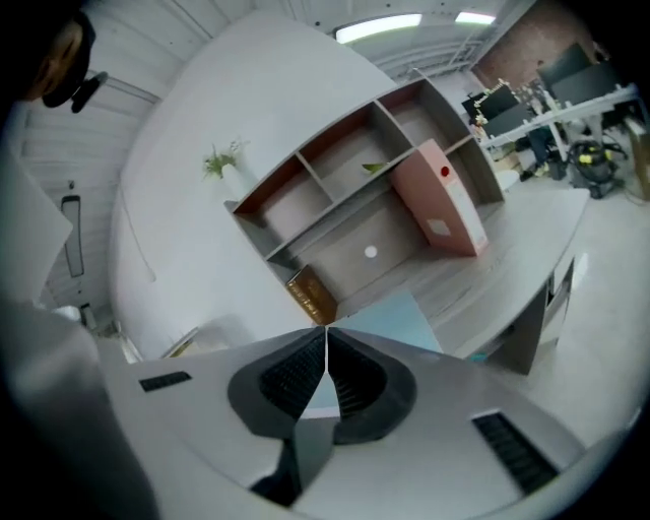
Distance of the brown book located at (314, 295) from the lens? Measure in millimetres. Digits only. 551
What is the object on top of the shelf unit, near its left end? It is a green plant in a white vase.
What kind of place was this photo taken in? It was taken indoors in an office-like room with white walls and ceiling lights.
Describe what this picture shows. A tilted wide-angle view shows a gripper facing a desk with a grey shelf unit holding a few items, with other desks and monitors in the background.
Does the spot at pixel (246, 260) or the spot at pixel (294, 183) sit farther from the camera? spot at pixel (246, 260)
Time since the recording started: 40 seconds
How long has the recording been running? 40 seconds
